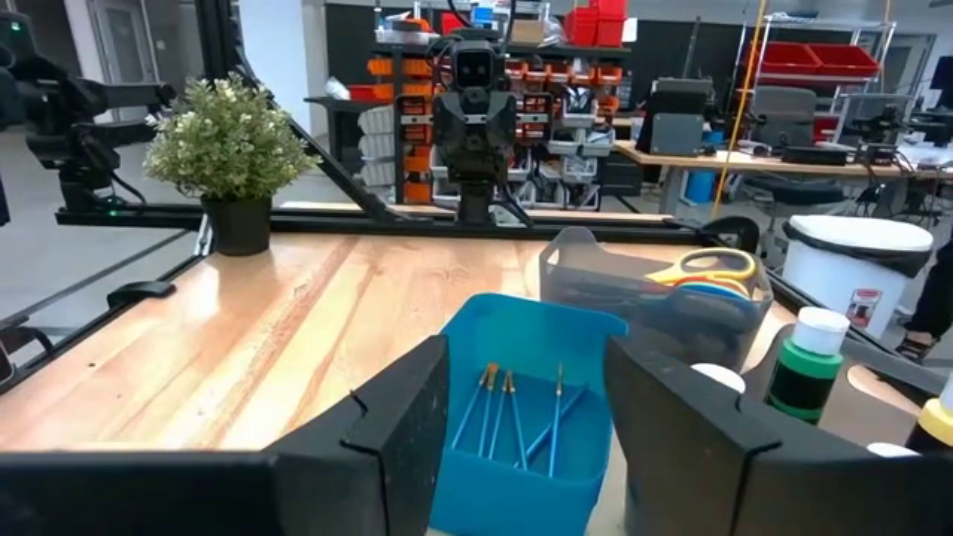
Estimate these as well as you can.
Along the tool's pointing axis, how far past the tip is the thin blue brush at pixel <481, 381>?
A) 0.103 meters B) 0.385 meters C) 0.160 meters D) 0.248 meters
D
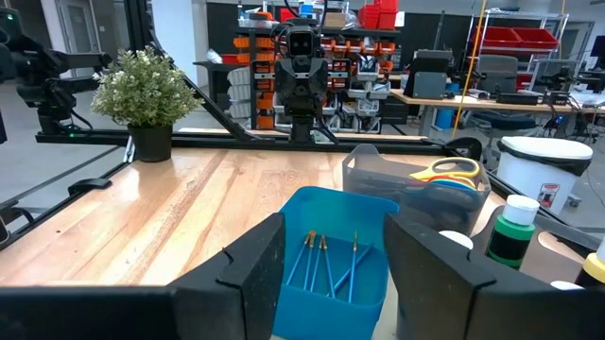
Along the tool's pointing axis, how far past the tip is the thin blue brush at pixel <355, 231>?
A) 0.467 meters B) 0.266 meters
B
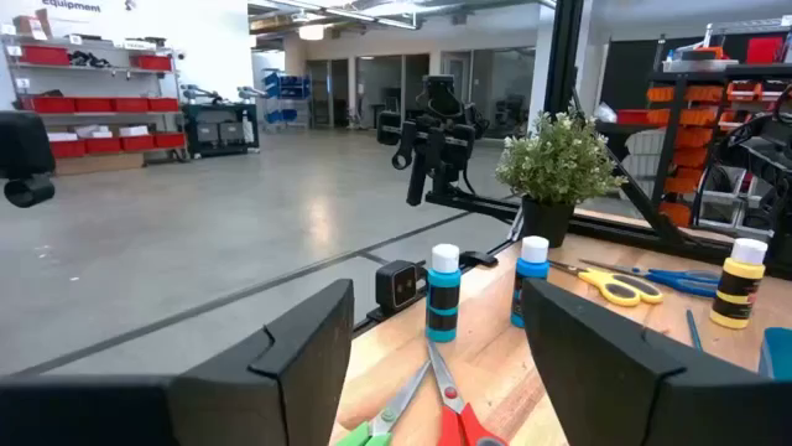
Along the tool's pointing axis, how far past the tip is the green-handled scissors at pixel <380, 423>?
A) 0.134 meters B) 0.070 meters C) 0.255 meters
A
